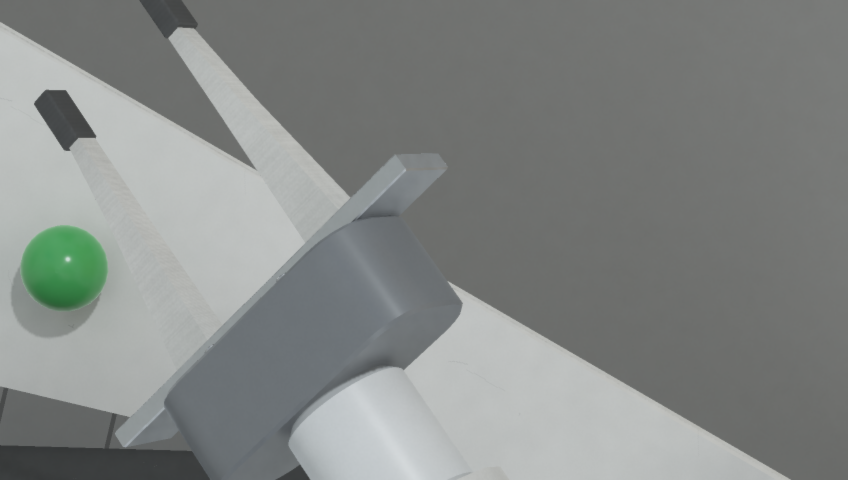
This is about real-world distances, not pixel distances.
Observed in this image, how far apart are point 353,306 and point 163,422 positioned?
93mm

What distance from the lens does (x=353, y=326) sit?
1.954ft

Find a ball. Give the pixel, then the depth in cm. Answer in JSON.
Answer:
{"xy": [64, 268], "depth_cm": 96.0}

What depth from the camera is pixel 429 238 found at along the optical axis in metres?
1.716

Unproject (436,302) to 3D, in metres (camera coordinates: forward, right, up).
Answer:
(0.602, 0.004, -0.018)

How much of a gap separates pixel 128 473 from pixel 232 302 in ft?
0.352

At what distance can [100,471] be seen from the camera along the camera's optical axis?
93.6 cm

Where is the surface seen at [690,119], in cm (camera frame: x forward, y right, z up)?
(171.2, 21.4, 9.7)

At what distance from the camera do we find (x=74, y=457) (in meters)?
0.973

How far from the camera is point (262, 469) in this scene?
637 mm

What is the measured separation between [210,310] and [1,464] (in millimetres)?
326

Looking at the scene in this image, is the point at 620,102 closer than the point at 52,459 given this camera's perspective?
No

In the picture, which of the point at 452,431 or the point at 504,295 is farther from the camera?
the point at 504,295

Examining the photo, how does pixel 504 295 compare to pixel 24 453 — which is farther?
pixel 504 295

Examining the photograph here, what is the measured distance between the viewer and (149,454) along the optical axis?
989 mm

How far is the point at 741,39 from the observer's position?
5.608 ft

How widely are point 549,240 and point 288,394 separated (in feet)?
3.668

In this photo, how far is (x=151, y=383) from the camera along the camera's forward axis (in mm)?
1003
